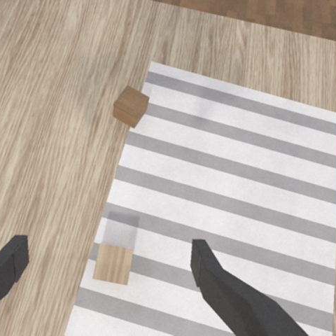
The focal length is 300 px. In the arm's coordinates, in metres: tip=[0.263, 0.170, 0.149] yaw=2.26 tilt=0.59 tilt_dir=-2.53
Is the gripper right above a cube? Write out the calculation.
Cube: at (113, 263)
Spot straight below the gripper: (109, 258)
Gap right in the image ≈ 0.003 m
Gap up in the image ≈ -0.004 m
Image right, in the arm's axes = (cos(yaw), sin(yaw)) = (cos(2.26), sin(2.26)) = (-0.636, 0.772)
Image up, in the arm's axes = (-sin(yaw), cos(yaw)) = (-0.772, -0.636)
Move = gap right × image right + gap up × image up = 0.003 × (-0.636, 0.772) + (-0.004) × (-0.772, -0.636) = (0.001, 0.005) m
New position = tip + move = (0.263, 0.170) + (0.001, 0.005) = (0.264, 0.175) m
Length of the move = √(0.001² + 0.005²) = 0.005 m
Lined up (within 0.02 m)? 0.005 < 0.02, so yes
